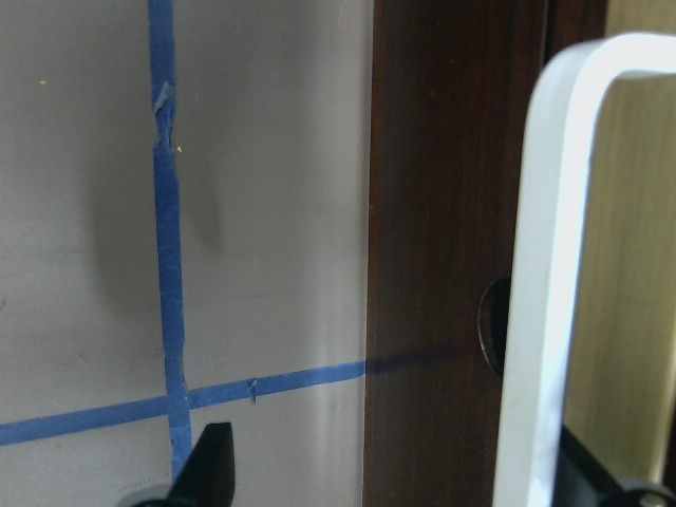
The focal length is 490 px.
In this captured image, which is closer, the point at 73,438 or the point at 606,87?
the point at 606,87

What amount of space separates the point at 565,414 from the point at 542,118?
0.080 meters

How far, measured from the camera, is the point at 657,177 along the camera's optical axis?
0.355 feet

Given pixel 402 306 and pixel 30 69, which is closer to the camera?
pixel 30 69

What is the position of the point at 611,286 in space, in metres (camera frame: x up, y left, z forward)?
(-0.008, -0.066, 0.120)

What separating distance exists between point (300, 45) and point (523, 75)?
119 mm

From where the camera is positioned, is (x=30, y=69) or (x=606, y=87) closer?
(x=606, y=87)

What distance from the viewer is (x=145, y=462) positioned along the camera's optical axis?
9.48 inches

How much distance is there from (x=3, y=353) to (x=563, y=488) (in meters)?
0.216

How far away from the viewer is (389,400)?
257mm

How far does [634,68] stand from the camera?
104 mm

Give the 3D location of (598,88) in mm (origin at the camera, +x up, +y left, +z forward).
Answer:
(36, -55, 104)

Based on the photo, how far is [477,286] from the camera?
0.180 metres

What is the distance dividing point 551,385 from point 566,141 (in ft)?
0.184

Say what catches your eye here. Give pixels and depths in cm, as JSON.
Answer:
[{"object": "dark brown panel", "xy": [454, 264], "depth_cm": 19.2}, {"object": "dark round knob", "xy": [492, 327], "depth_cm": 17.5}, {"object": "white curved bar", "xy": [549, 264], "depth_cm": 11.2}]

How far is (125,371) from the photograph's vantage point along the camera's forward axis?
9.00 inches

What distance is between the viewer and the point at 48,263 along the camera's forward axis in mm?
207

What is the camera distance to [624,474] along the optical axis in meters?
0.122
